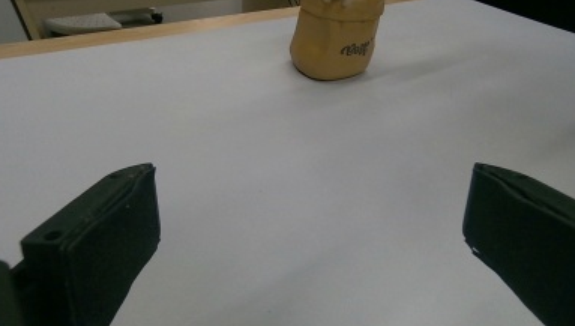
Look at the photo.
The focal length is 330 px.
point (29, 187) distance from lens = 19.2 centimeters.
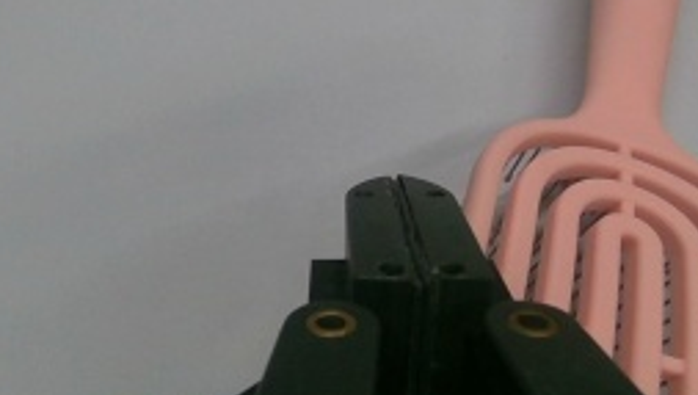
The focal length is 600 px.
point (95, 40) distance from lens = 19.8 centimeters.
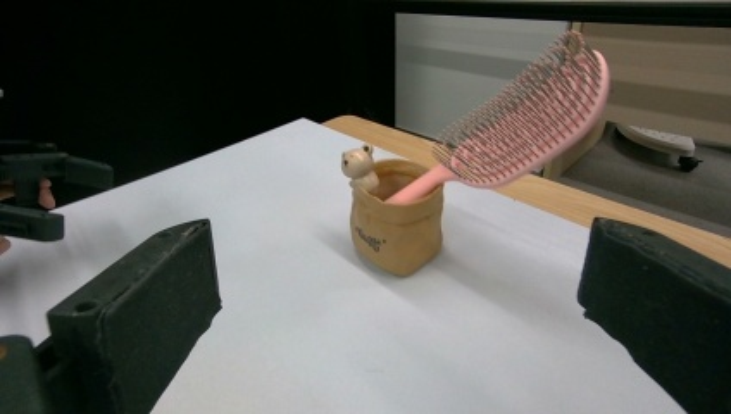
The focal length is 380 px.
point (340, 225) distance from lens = 39.4 centimeters.
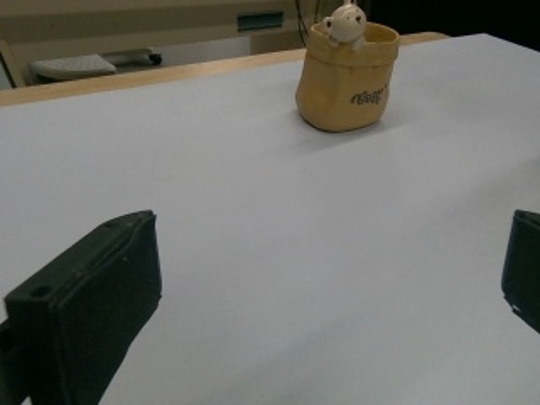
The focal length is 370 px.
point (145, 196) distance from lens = 25.1 centimeters.
